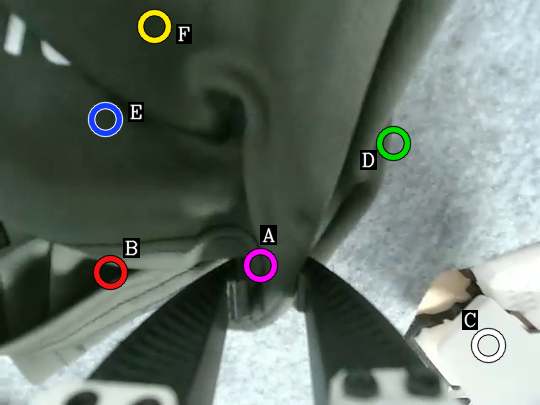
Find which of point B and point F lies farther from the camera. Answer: Point B
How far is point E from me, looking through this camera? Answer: 11.4 cm
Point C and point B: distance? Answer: 18.0 cm
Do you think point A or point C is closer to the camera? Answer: Point A
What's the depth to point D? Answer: 15.6 cm
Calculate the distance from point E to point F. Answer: 3.0 cm
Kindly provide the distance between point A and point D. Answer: 7.4 cm
